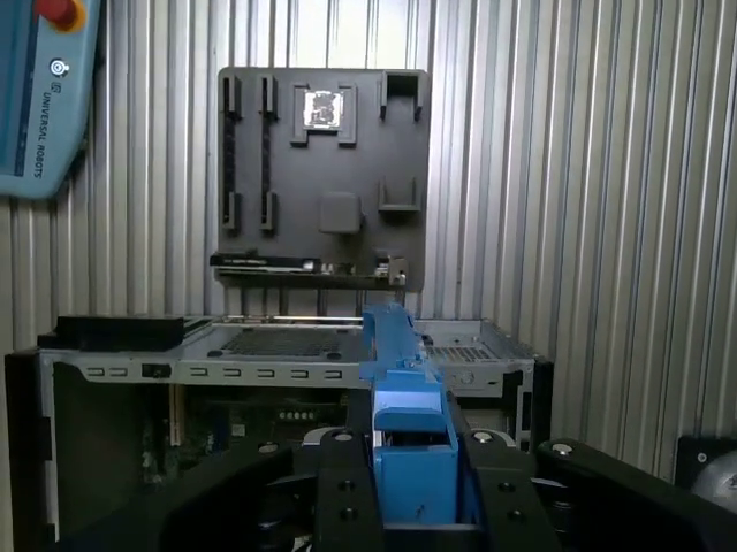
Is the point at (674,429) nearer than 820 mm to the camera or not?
Yes.

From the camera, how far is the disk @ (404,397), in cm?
13.4

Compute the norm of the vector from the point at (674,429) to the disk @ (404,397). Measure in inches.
18.8

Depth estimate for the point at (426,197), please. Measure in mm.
449

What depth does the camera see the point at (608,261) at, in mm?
457

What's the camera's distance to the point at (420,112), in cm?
43.2

